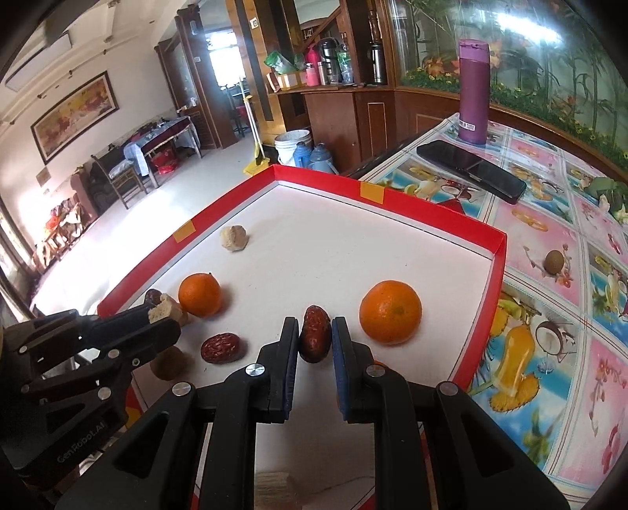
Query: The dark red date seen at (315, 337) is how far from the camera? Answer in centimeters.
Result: 11.4
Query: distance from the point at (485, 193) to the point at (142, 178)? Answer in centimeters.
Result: 386.3
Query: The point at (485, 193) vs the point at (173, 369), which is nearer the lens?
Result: point at (173, 369)
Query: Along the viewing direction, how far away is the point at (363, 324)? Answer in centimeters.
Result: 12.6
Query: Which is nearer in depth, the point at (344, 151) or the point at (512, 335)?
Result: point at (512, 335)
